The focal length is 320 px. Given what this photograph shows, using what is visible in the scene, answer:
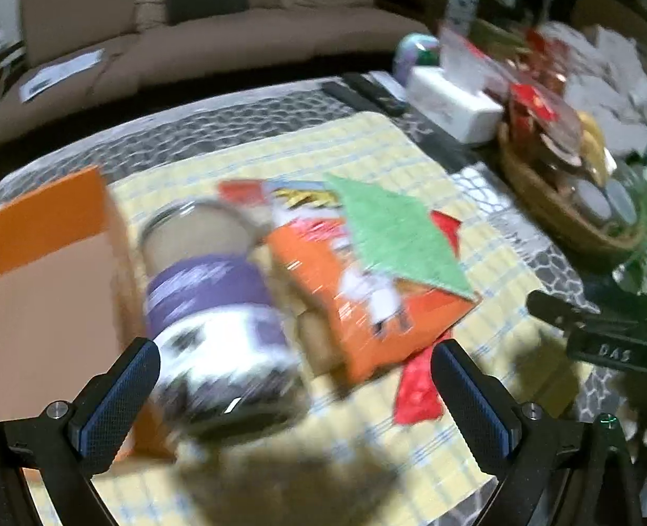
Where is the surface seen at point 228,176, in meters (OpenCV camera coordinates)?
(-0.125, -0.115, 0.407)

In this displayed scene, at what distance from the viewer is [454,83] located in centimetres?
47.3

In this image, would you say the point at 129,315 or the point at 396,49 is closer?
the point at 129,315

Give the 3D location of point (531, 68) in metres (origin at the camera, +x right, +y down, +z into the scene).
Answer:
(0.379, -0.332, 0.409)

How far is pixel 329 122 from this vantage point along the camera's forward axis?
0.506 meters

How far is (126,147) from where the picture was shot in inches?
17.17

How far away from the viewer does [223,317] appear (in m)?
0.167

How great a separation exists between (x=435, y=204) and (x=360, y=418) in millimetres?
286

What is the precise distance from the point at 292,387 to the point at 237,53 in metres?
1.022

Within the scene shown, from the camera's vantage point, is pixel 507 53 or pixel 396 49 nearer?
pixel 507 53

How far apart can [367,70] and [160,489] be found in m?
1.359

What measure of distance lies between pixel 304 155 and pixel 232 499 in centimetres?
42.6

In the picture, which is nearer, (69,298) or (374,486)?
(374,486)

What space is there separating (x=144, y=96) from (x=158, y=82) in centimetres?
6.2

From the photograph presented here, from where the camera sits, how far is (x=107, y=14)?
808 mm

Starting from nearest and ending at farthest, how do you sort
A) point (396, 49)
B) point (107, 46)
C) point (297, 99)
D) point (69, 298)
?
1. point (69, 298)
2. point (297, 99)
3. point (107, 46)
4. point (396, 49)

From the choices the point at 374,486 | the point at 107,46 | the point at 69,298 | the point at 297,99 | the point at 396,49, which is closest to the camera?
the point at 374,486

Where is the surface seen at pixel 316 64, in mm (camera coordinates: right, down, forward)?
(-12, -699, 996)

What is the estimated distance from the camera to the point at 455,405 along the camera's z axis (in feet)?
0.299

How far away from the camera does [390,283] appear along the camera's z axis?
237 millimetres

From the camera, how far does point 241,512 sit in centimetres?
19.2

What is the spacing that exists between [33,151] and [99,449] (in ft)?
3.729

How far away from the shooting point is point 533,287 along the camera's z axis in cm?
34.7
